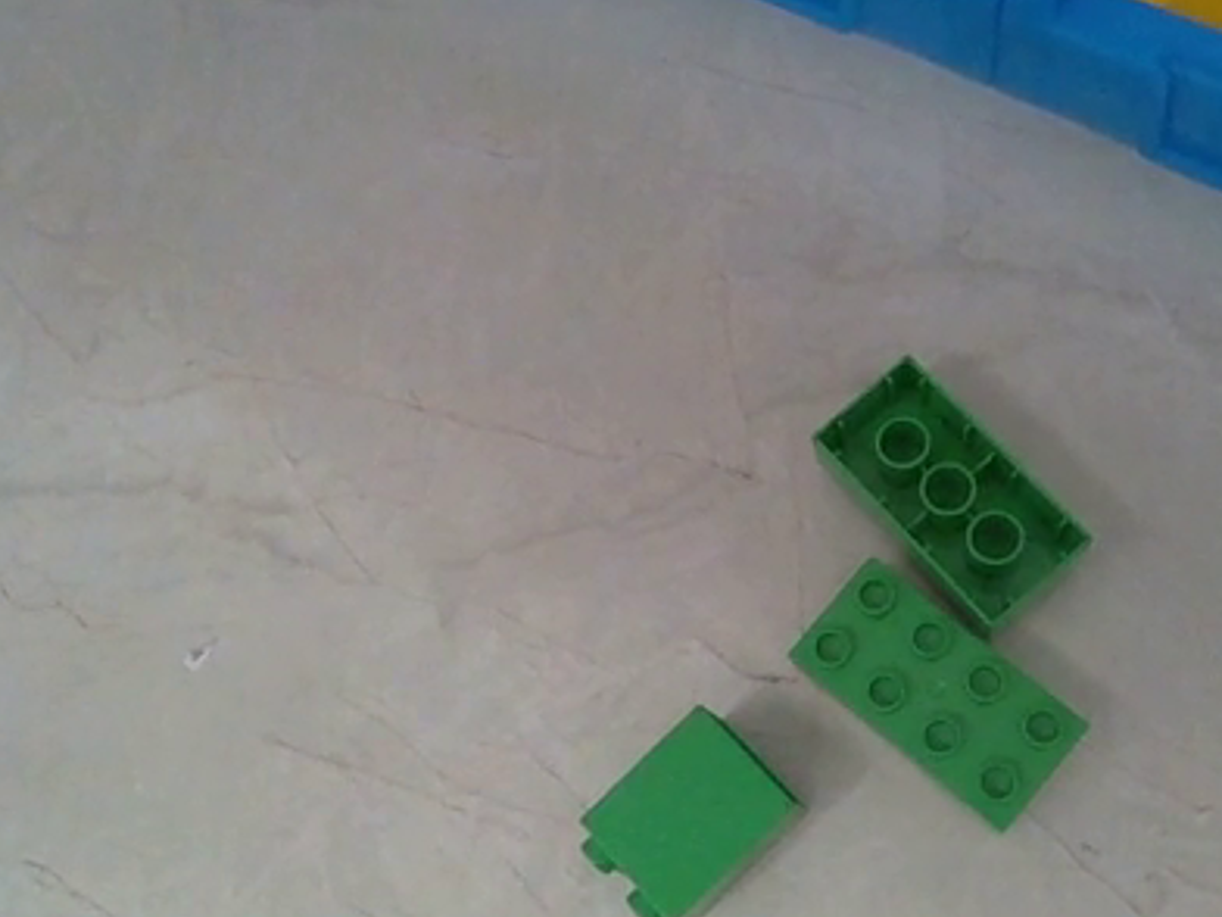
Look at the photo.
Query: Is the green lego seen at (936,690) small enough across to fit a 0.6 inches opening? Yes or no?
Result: no
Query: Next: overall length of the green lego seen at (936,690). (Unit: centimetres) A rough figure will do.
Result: Estimated 6 centimetres.
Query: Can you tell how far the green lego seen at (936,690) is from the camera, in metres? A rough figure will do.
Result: Around 0.28 metres.
